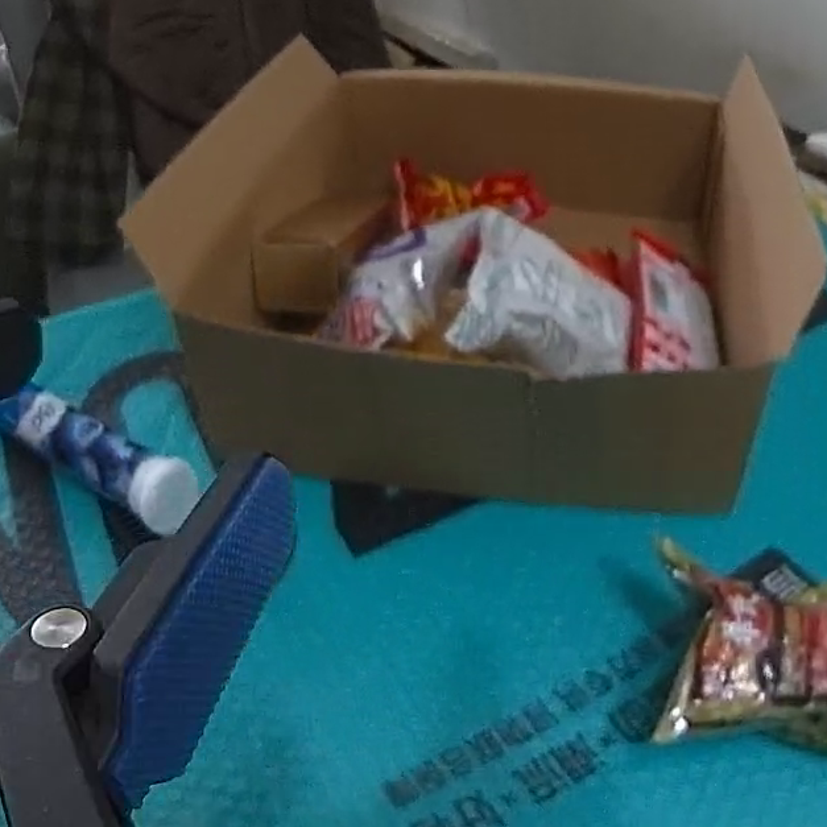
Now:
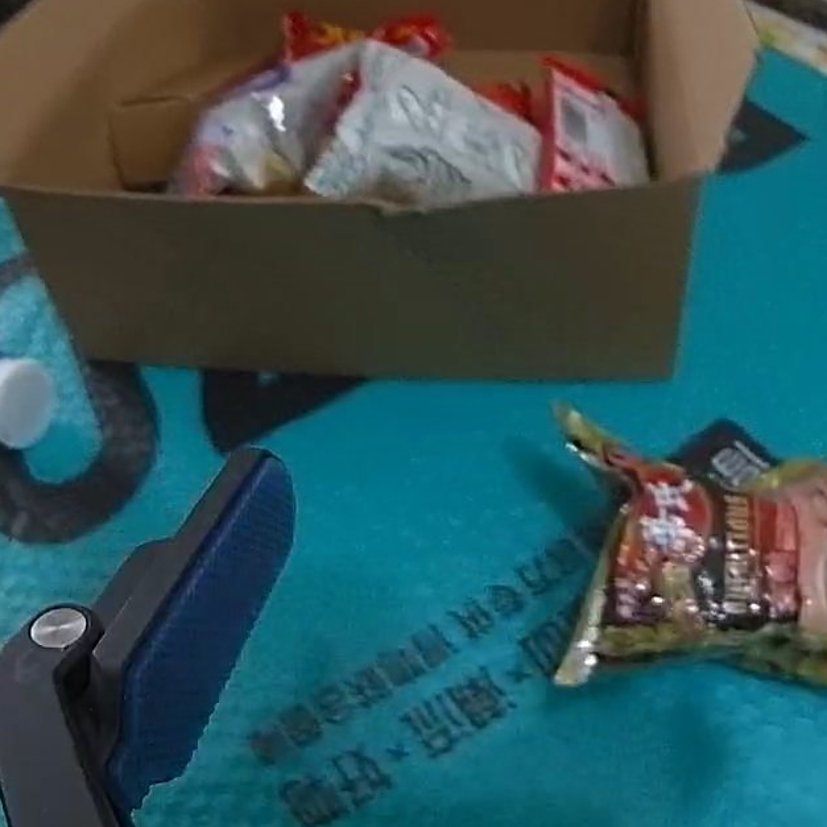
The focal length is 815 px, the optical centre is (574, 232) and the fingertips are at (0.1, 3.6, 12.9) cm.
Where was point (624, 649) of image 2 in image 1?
[705, 717]
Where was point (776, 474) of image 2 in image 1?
[814, 592]
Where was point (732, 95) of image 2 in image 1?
[807, 298]
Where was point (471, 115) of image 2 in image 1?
[579, 285]
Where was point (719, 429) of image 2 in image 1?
[769, 555]
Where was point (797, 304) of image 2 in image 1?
out of view
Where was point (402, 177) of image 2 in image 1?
[523, 336]
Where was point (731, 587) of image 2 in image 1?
[785, 673]
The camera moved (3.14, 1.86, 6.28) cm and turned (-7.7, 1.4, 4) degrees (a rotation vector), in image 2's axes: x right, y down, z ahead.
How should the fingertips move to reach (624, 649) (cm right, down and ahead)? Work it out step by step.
In image 1: (705, 717)
Lens distortion: too large to triangulate
Estimated depth ≈ 16.7 cm
Right of the camera ≈ 1.1 cm
Down from the camera ≈ 9.4 cm
From the fingertips = (right, down, depth) − fingertips = (1.1, 9.4, 16.7) − (0.1, 3.6, 12.9) = (1.0, 5.8, 3.8) cm
If I closed now, would that point be between the fingertips? no
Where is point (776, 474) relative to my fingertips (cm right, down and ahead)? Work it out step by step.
In image 1: (814, 592)
Lens distortion: too large to triangulate
Estimated depth ≈ 23.0 cm
Right of the camera ≈ 6.0 cm
Down from the camera ≈ 7.2 cm
From the fingertips = (right, down, depth) − fingertips = (6.0, 7.2, 23.0) − (0.1, 3.6, 12.9) = (5.9, 3.6, 10.1) cm
If I closed now, would that point be between the fingertips? no
